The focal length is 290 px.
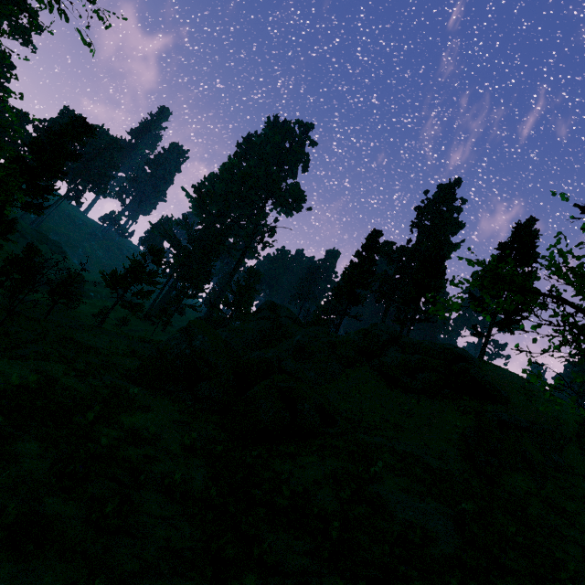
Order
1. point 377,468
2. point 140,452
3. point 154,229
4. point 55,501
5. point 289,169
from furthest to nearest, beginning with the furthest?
point 289,169
point 154,229
point 377,468
point 140,452
point 55,501

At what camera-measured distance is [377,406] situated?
19875mm

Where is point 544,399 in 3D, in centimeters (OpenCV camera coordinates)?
(1645, 702, 1911)

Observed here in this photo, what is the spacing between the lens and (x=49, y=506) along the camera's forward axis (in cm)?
546

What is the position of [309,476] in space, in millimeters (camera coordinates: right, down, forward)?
(623, 6789, 10781)

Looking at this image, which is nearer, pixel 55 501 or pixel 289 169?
pixel 55 501

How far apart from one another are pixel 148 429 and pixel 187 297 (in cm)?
5148

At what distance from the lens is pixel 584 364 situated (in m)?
65.4

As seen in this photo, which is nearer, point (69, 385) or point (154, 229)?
point (69, 385)

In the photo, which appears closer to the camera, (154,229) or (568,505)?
(568,505)

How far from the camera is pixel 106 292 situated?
64.1m

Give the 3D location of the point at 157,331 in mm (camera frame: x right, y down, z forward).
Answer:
(-25524, 7354, 55375)

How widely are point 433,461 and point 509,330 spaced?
1908 centimetres

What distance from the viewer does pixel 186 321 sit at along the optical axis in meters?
76.9

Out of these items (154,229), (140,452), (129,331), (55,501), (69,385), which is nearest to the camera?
(55,501)

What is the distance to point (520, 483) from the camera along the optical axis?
46.3ft

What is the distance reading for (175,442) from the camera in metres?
11.1

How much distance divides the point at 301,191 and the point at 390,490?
207ft

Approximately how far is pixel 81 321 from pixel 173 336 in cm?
3431

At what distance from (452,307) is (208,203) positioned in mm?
75407

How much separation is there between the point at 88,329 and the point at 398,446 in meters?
31.7

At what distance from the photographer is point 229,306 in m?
54.1

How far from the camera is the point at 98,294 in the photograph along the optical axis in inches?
2393
